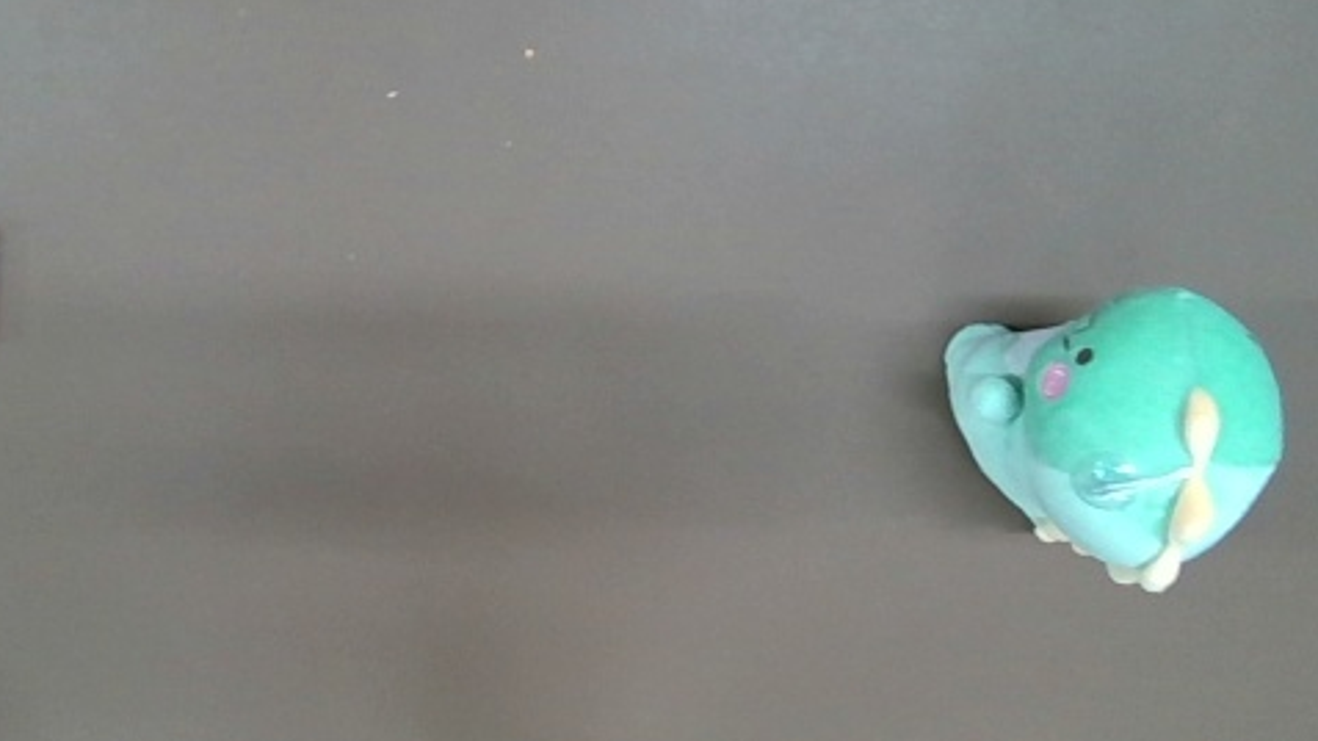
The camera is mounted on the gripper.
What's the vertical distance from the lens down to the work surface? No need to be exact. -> roughly 63 centimeters
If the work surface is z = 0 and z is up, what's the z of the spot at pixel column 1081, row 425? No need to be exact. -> roughly 16 centimeters
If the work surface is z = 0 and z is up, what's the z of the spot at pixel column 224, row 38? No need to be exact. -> roughly 0 centimeters
